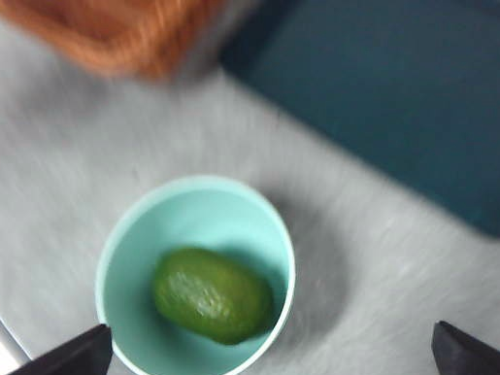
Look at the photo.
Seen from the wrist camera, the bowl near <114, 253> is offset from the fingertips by 95mm to the left.
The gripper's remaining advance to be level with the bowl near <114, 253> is 135mm.
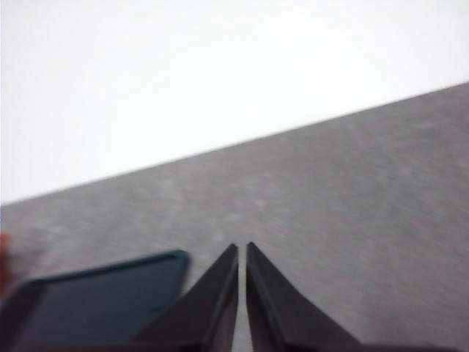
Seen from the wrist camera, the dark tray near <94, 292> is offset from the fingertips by 183mm to the left.
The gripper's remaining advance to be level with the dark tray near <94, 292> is 232mm.
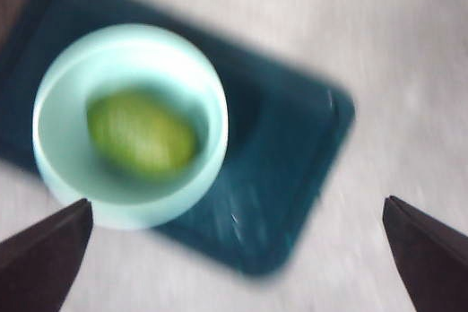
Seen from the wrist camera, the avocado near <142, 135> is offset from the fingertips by 61mm to the left.
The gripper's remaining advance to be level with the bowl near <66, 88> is 136mm.
